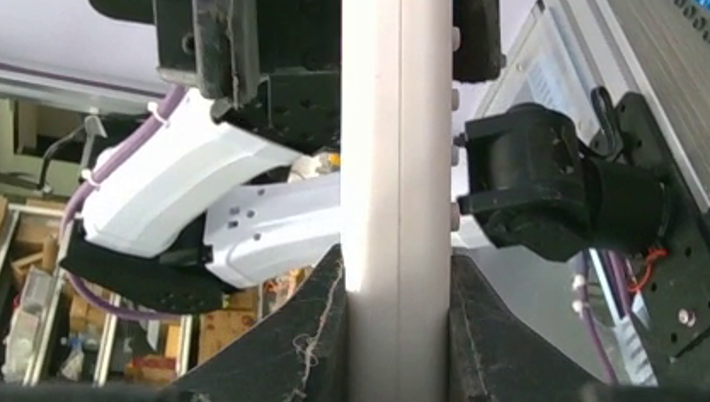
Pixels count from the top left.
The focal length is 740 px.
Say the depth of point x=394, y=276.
10.9 centimetres
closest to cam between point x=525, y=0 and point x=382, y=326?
point x=382, y=326
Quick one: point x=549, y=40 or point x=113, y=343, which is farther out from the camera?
point x=113, y=343
